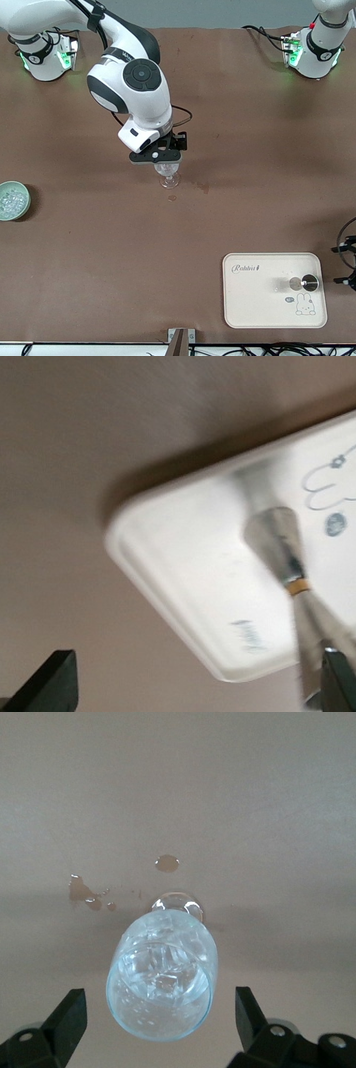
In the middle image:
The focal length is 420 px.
How far away from the viewer does the cup seen at (273, 539) sit?
A) 10 cm
B) 27 cm
C) 16 cm
D) 6 cm
B) 27 cm
How far away from the viewer does the tray seen at (189, 569) sit?
A) 30 cm
B) 50 cm
C) 18 cm
D) 11 cm
A) 30 cm
teleop check: sideways distance from claw to the cup seen at (273, 539)?
A) 4 cm to the left
B) 4 cm to the right
B) 4 cm to the right
Should the TCP slide left or right to align with the tray seen at (189, 569)?
A) right
B) left
B) left
For pointing straight at the tray seen at (189, 569), is the needed shift up or down in the camera frame?
A) up
B) down
A) up
